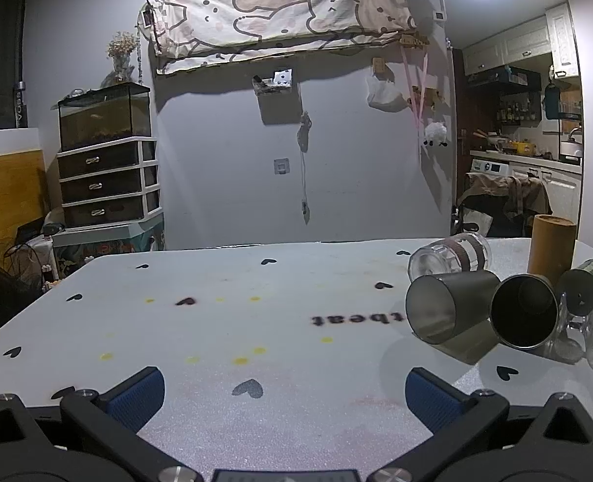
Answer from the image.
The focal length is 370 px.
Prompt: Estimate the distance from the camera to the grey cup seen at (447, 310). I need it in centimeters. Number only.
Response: 34.2

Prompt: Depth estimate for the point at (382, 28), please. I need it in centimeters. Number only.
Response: 113.6

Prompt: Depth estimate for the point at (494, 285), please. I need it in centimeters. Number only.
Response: 38.2

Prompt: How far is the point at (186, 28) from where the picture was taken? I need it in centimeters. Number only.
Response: 113.6

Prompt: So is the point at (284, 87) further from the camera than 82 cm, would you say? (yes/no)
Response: Yes.

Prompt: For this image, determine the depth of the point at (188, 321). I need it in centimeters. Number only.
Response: 44.2

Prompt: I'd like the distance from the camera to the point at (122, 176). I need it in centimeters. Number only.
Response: 110.0

